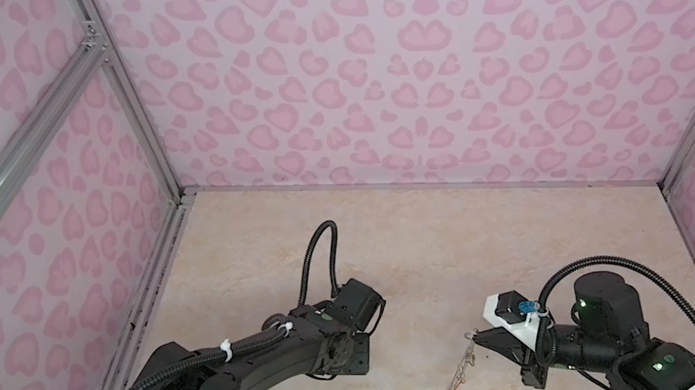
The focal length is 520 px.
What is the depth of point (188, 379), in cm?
50.5
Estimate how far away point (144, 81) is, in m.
1.038
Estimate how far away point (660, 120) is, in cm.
112.1
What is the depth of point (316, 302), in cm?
74.1
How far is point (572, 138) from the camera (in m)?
1.162
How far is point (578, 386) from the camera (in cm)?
68.8
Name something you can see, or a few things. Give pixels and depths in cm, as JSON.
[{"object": "aluminium frame post", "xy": [173, 171], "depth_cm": 121.3}]
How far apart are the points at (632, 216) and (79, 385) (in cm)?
117.7
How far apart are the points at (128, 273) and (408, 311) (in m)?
0.595
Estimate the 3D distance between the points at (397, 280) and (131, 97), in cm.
65.3
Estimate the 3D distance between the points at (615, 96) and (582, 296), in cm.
63.9
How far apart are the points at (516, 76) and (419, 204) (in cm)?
35.0
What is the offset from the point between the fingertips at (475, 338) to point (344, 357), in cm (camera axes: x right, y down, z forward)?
-18.5, 1.9, -3.2
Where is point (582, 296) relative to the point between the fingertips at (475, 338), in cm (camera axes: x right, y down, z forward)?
10.4, -7.8, -14.0
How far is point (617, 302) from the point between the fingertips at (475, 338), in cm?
22.8
